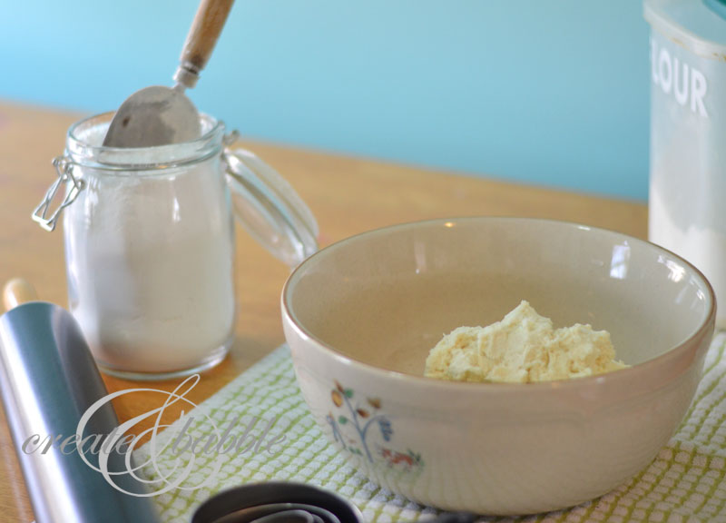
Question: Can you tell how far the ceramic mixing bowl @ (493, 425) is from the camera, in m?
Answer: Somewhere near 0.739 meters.

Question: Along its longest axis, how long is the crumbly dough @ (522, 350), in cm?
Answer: Around 10.9 centimeters long.

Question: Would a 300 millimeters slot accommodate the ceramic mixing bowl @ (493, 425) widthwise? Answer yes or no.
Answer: yes

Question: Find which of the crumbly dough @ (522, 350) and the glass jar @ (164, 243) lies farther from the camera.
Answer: The glass jar.

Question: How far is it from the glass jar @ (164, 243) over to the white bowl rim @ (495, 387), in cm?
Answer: 31.6 centimeters or so.

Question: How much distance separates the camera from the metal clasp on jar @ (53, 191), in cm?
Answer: Its depth is about 96.8 centimeters.

